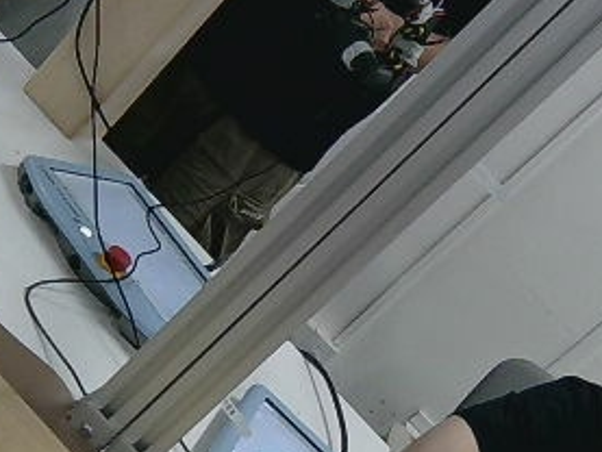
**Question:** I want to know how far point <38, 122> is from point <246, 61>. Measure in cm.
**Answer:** My estimate is 40.3 cm.

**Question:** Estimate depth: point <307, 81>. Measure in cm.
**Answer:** 160.1 cm.

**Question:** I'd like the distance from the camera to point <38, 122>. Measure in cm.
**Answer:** It's about 129.3 cm away.

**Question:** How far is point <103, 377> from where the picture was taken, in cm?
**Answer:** 95.0 cm, roughly.

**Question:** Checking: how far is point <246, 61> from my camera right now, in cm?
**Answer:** It's 158.6 cm away.

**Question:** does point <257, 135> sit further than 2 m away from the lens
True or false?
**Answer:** False.

